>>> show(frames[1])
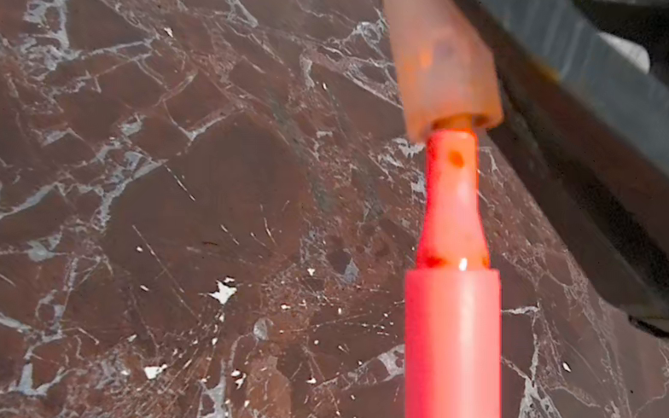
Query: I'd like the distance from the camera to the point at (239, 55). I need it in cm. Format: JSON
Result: {"answer_cm": 39.7}
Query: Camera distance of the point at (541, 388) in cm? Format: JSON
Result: {"answer_cm": 34.5}
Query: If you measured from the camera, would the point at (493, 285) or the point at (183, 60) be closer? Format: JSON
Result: {"answer": "point at (493, 285)"}
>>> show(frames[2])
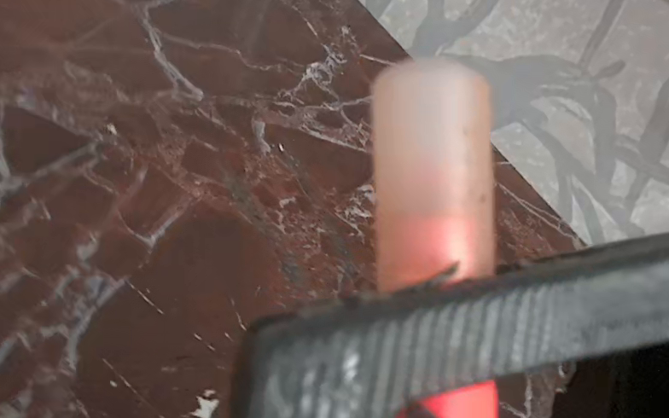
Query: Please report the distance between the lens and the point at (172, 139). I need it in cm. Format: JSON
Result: {"answer_cm": 37.7}
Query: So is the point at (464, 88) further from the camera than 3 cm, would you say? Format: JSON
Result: {"answer": true}
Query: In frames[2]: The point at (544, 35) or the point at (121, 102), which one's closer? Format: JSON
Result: {"answer": "point at (121, 102)"}
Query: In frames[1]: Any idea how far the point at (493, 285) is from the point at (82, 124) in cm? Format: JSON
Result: {"answer_cm": 26.2}
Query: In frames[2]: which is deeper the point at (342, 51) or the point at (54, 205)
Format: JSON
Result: {"answer": "point at (342, 51)"}
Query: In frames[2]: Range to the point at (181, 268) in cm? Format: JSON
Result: {"answer_cm": 31.4}
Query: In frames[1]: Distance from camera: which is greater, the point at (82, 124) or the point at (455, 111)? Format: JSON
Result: {"answer": "point at (82, 124)"}
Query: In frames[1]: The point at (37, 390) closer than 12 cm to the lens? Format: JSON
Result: {"answer": false}
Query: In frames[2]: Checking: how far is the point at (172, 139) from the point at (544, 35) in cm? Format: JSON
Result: {"answer_cm": 40.3}
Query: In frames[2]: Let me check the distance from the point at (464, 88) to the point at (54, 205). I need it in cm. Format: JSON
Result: {"answer_cm": 27.4}
